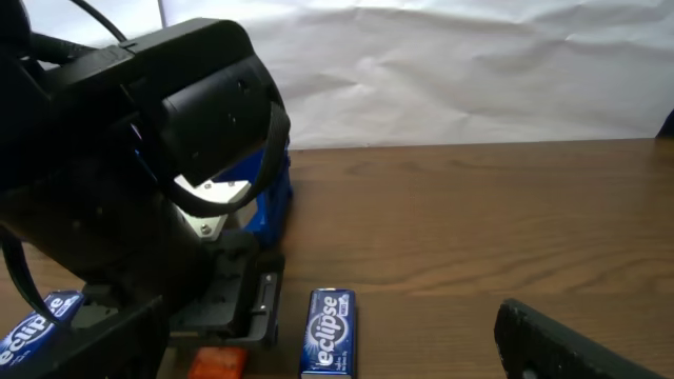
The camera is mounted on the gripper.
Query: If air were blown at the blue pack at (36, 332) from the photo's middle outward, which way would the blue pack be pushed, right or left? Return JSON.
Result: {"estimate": "left"}
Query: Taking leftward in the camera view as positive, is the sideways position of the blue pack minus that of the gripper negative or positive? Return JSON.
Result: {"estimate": "positive"}
